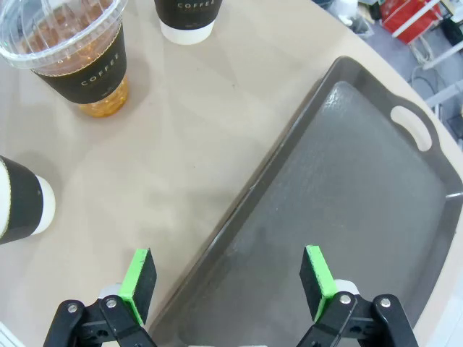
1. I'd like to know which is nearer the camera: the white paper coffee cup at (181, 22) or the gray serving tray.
white paper coffee cup
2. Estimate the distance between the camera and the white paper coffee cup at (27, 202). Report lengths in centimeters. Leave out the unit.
16.4
